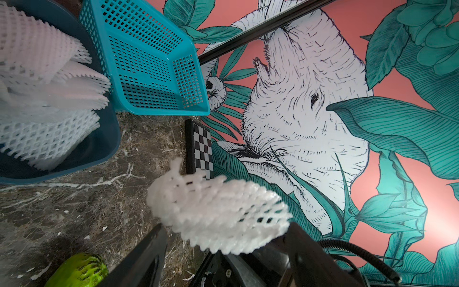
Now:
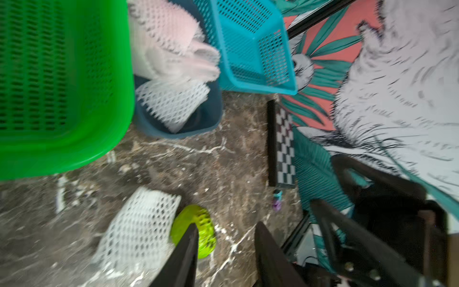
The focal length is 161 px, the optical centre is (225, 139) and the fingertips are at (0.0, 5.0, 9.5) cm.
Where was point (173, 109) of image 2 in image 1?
[42, 142]
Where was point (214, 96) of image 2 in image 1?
[109, 123]
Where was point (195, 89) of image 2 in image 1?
[77, 117]
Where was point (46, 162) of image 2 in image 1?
out of view
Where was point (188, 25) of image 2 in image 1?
[59, 48]
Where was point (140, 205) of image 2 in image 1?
out of view
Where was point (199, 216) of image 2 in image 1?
[83, 267]
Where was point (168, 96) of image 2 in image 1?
[33, 127]
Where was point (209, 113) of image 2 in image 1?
[105, 141]
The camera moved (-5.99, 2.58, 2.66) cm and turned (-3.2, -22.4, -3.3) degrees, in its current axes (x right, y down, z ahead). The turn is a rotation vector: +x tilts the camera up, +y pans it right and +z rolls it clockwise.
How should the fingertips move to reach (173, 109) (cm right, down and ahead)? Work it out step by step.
In image 1: (42, 142)
Lens distortion: small
With the camera's turn undone = (42, 142) rotated by (3.2, 22.4, 3.3) degrees = (146, 127)
Disparity in x = 146 - 173 = -27 px
Pixels from centre = 146 - 225 = -79 px
Depth = (focal length · move right - pixels from centre · move ahead) / disparity = (161 · (-5.99) - (-79) · 2.66) / (-27) = (-964.39 - (-210.14)) / (-27) = -754.25 / (-27) = 27.9 cm
Right of the camera ≈ -9.1 cm
Down from the camera ≈ -4.9 cm
Offset = (right, down, depth) - fingertips = (-9.1, -4.9, 27.9) - (0.0, 5.0, 9.5) = (-9.1, -9.9, 18.4) cm
Would the fingertips close on that exact spot? no
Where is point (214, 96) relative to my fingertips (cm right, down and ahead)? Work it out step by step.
In image 1: (109, 123)
Lens distortion: small
With the camera's turn undone = (109, 123) rotated by (3.2, 22.4, 3.3) degrees = (187, 113)
Disparity in x = 187 - 214 = -27 px
Pixels from centre = 187 - 225 = -38 px
Depth = (focal length · move right - pixels from centre · move ahead) / disparity = (161 · (-5.99) - (-38) · 2.66) / (-27) = (-964.39 - (-101.08)) / (-27) = -863.31 / (-27) = 32.0 cm
Right of the camera ≈ -2.2 cm
Down from the camera ≈ -7.9 cm
Offset = (right, down, depth) - fingertips = (-2.2, -7.9, 32.0) - (0.0, 5.0, 9.5) = (-2.2, -12.9, 22.5) cm
Would the fingertips close on that exact spot? no
